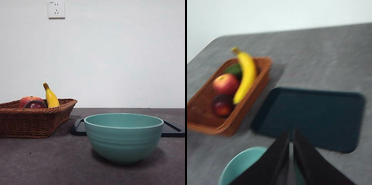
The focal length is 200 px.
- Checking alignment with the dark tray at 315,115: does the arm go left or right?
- Right
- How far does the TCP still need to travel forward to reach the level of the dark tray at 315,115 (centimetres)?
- Around 32.3 cm
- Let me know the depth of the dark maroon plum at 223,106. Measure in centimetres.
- Around 53.2 cm
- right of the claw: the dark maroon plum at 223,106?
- No
